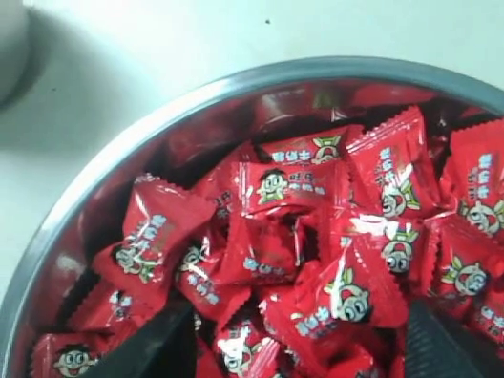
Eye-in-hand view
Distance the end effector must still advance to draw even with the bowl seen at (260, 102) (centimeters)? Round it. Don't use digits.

seven centimetres

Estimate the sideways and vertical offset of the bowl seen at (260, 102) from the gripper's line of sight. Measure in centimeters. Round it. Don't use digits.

one centimetre to the left and five centimetres up

